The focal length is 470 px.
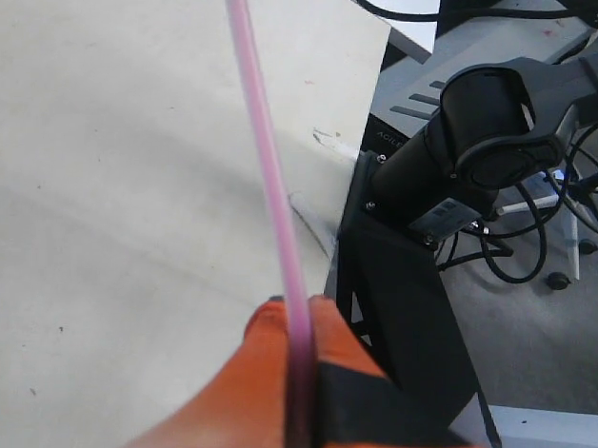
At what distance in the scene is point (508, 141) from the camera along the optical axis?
0.375 m

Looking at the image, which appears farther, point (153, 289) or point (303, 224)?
point (303, 224)

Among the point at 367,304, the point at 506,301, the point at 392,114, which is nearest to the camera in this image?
the point at 367,304

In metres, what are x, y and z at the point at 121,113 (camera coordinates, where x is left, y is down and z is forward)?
(0.159, -0.099, 0.418)

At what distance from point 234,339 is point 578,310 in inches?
105.87

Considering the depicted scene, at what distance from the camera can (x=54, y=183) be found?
1.174 ft

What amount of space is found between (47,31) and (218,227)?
0.786ft

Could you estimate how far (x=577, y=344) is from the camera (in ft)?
7.817

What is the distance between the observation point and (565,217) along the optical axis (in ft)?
9.451

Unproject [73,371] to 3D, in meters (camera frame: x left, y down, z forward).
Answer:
(0.143, 0.093, 0.303)

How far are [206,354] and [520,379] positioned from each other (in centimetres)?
209.1

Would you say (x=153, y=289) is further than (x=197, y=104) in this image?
No

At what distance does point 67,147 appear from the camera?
0.377 meters

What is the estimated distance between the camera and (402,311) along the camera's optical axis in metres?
0.461

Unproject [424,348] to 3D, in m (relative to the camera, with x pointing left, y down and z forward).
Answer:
(-0.118, 0.118, 0.452)

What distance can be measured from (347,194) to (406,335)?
159mm

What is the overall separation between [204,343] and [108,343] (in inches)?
2.61

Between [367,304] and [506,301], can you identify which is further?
[506,301]

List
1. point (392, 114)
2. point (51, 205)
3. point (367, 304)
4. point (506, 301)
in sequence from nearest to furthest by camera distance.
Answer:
1. point (51, 205)
2. point (367, 304)
3. point (392, 114)
4. point (506, 301)

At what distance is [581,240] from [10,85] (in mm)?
3151

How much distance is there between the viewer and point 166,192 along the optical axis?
1.312 feet

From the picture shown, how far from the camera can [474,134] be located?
392mm

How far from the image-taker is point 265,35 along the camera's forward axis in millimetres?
588
